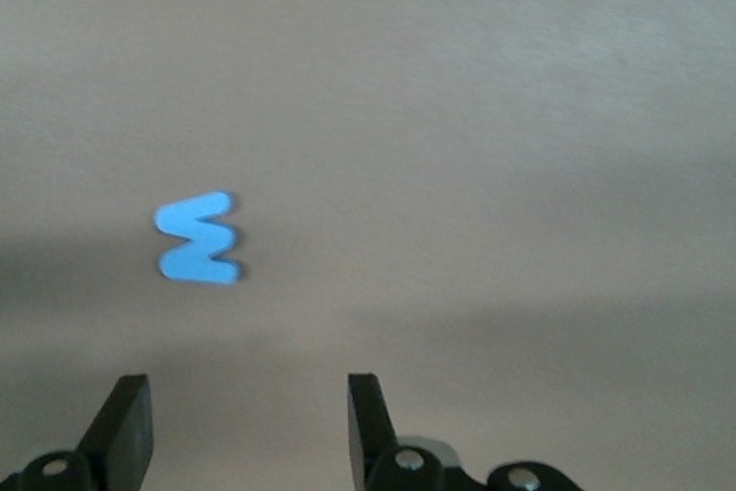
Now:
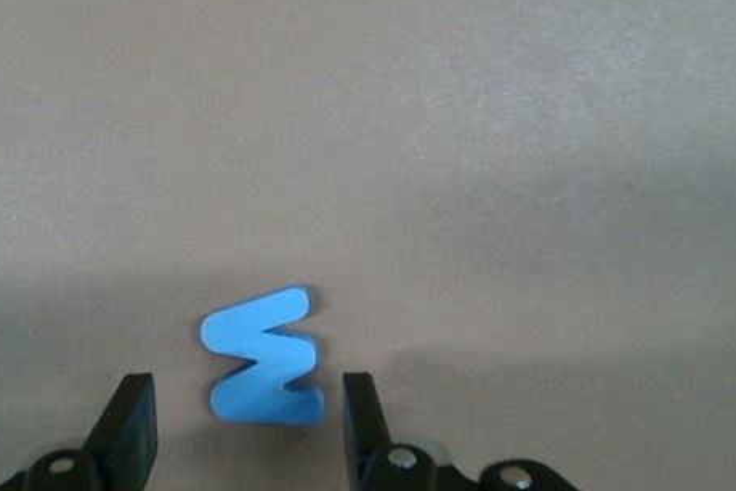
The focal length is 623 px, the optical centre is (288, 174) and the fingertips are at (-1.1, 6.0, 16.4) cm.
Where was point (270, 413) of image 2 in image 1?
[199, 274]
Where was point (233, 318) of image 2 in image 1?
[176, 209]
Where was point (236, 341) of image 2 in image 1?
[178, 226]
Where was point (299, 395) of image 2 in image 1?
[220, 264]
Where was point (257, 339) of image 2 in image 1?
[192, 224]
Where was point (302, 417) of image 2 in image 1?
[221, 279]
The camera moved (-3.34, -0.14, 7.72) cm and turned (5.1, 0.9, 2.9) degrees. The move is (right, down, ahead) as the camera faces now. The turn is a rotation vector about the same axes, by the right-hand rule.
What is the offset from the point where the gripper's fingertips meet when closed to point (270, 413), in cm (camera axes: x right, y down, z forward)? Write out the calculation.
Same point in image 1: (199, 274)
Lens distortion: small
With the camera's turn undone = (199, 274) rotated by (-5.1, -0.9, -2.9) degrees = (194, 337)
Parallax in x = 194 - 270 = -76 px
Pixels from centre = 194 - 288 = -94 px
Depth = (focal length * move right - pixels from centre * move ahead) / parallax = (623 * (-3.34) - (-94) * 7.72) / (-76) = (-2080.82 - (-725.68)) / (-76) = -1355.14 / (-76) = 17.8 cm
Right of the camera = (x - centre x) * depth / focal length = (270 - 288) * 17.8 / 623 = -0.5 cm
Down from the camera = (y - centre y) * depth / focal length = (413 - 174) * 17.8 / 623 = 6.8 cm
From the fingertips = (right, down, depth) - fingertips = (-0.5, 6.8, 17.8) - (-1.1, 6.0, 16.4) = (0.6, 0.8, 1.4) cm
Would the fingertips close on that exact spot? maybe
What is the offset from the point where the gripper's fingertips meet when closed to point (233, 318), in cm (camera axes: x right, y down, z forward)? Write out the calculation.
Same point in image 1: (176, 209)
Lens distortion: small
With the camera's turn undone = (176, 209) rotated by (-5.1, -0.9, -2.9) degrees = (168, 271)
Parallax in x = 168 - 233 = -65 px
Pixels from centre = 168 - 288 = -120 px
Depth = (focal length * move right - pixels from centre * move ahead) / parallax = (623 * (-3.34) - (-120) * 7.72) / (-65) = (-2080.82 - (-926.4)) / (-65) = -1154.42 / (-65) = 17.8 cm
Right of the camera = (x - centre x) * depth / focal length = (233 - 288) * 17.8 / 623 = -1.6 cm
Down from the camera = (y - centre y) * depth / focal length = (318 - 174) * 17.8 / 623 = 4.1 cm
From the fingertips = (right, down, depth) - fingertips = (-1.6, 4.1, 17.8) - (-1.1, 6.0, 16.4) = (-0.5, -1.9, 1.4) cm
Would the fingertips close on that exact spot? no
